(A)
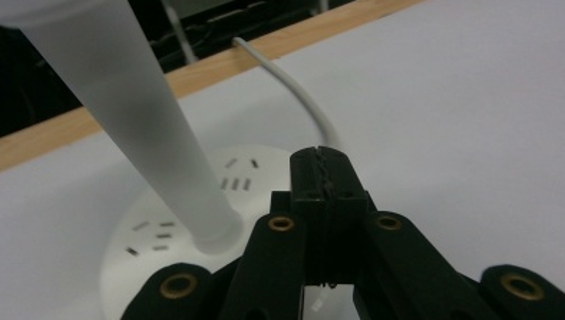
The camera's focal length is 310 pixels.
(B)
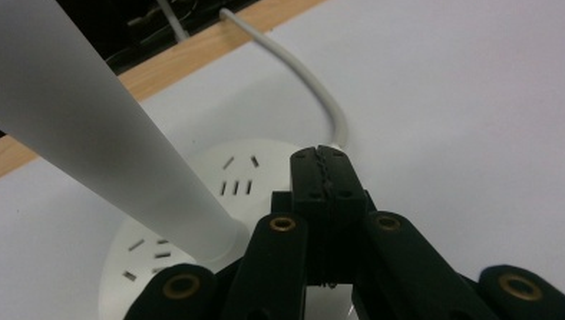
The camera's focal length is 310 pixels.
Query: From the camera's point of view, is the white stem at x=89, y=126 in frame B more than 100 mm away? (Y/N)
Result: N.
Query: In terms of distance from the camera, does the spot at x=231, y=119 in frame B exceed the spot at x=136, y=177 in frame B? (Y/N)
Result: Y.
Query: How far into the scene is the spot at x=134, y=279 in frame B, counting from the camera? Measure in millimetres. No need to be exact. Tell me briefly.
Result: 130 mm from the camera.
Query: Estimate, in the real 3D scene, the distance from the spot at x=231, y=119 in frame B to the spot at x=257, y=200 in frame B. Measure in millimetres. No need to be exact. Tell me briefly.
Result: About 95 mm apart.
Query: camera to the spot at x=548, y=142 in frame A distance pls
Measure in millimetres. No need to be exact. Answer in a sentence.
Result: It's roughly 180 mm from the lens.
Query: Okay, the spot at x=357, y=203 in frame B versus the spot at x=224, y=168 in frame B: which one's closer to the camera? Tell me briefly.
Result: Should be the spot at x=357, y=203 in frame B.
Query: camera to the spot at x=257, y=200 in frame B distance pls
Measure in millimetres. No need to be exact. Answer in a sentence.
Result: Its depth is about 137 mm.
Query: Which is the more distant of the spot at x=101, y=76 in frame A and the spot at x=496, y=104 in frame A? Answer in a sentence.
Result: The spot at x=496, y=104 in frame A, it's more distant.
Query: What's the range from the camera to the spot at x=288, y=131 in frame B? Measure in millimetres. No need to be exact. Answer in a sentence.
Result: I'd estimate 197 mm.
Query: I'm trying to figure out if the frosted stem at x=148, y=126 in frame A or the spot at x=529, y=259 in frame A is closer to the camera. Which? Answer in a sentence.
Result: The frosted stem at x=148, y=126 in frame A is in front.
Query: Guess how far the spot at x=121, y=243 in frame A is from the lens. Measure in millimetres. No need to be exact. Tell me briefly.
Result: About 151 mm.
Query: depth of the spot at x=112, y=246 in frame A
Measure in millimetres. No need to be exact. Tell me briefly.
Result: About 151 mm from the camera.
